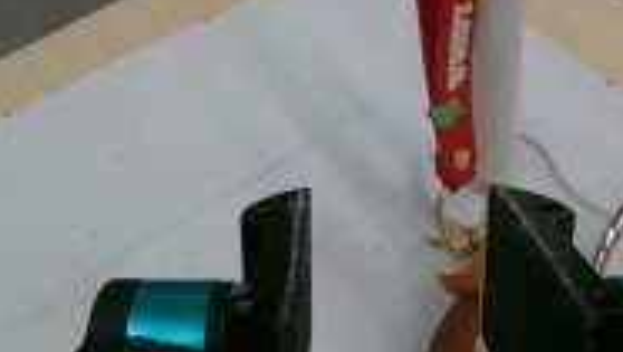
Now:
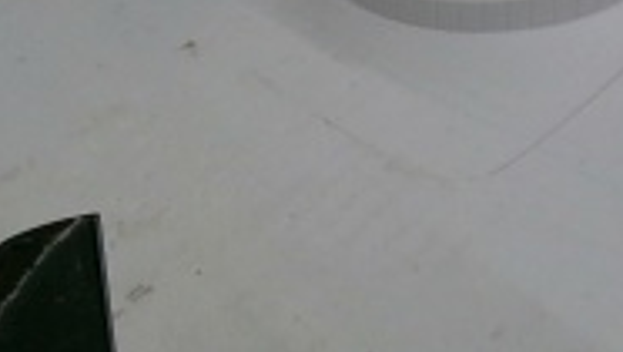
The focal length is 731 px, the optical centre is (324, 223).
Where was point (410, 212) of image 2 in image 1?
out of view
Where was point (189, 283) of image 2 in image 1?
out of view
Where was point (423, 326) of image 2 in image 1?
out of view
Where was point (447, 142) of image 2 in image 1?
out of view
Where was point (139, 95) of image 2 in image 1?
out of view
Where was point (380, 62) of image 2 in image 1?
out of view
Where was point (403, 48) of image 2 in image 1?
out of view
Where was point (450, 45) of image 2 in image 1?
out of view
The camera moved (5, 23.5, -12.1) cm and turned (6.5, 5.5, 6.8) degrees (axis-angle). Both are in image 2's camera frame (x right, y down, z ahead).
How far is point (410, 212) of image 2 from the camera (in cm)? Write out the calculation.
Same point in image 1: out of view, so can't triangulate
Estimated depth ≈ 25.1 cm
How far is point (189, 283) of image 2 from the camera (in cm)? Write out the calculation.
Same point in image 1: out of view, so can't triangulate
Estimated depth ≈ 24.6 cm
